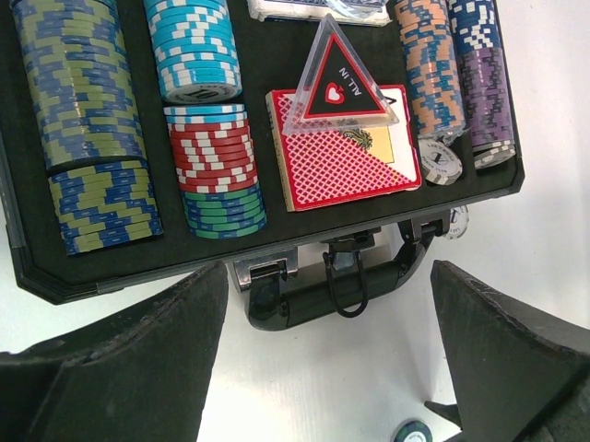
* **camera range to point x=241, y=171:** 196 millimeters
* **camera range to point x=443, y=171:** 267 millimeters
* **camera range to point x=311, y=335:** 278 millimeters
